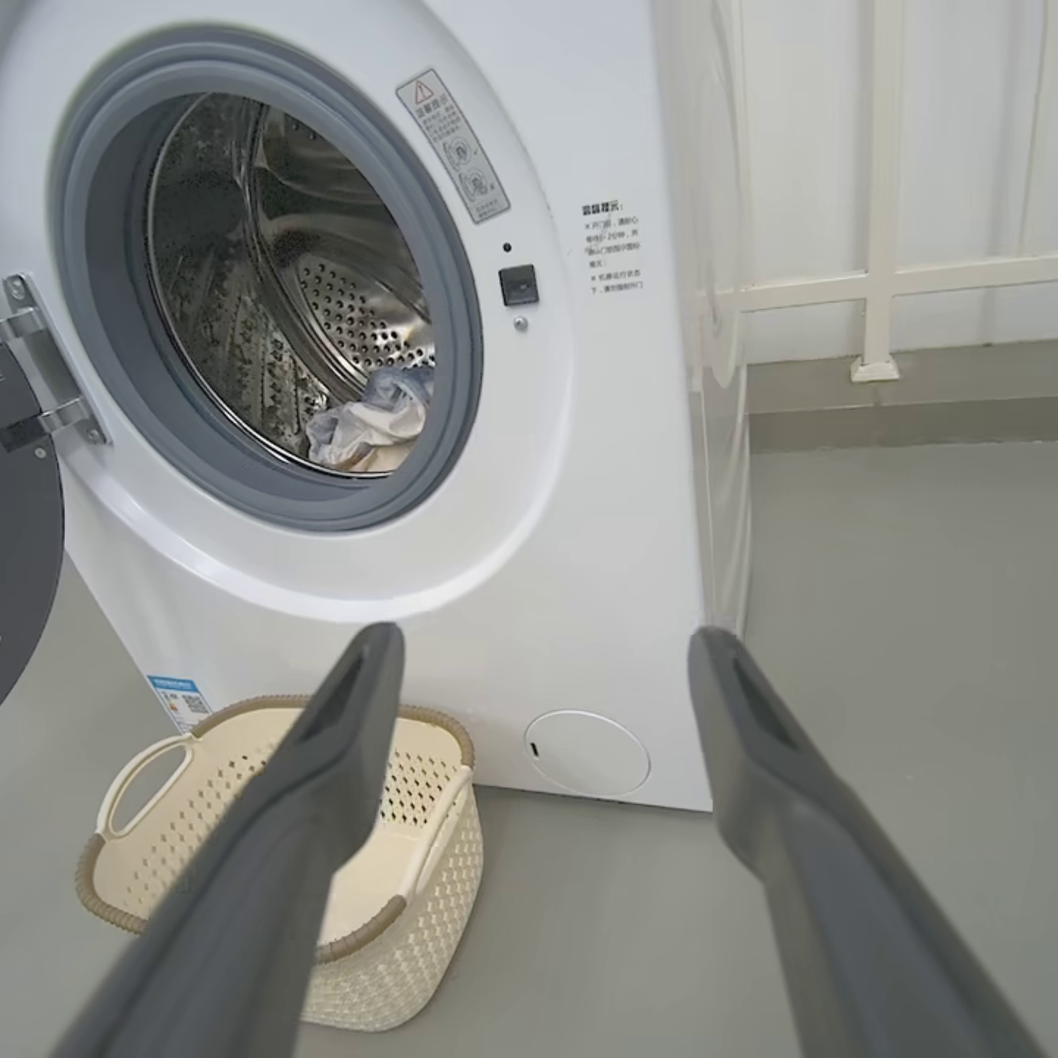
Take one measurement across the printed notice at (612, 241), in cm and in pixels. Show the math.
Physical span ≈ 4.5 cm
Endpoints: (611, 200), (614, 292)
Apparent span = sqrt((614 - 611)^2 + (292 - 200)^2) = 92 px
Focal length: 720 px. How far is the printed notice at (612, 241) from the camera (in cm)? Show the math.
Distance = focal length * physical span / apparent span = 720 * 4.5 / 92 = 35.2 cm
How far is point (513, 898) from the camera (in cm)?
56.3
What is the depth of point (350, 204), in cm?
72.9
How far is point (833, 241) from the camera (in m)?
1.024
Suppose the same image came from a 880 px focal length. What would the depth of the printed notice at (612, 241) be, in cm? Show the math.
Distance = focal length * physical span / apparent span = 880 * 4.5 / 92 = 43.0 cm
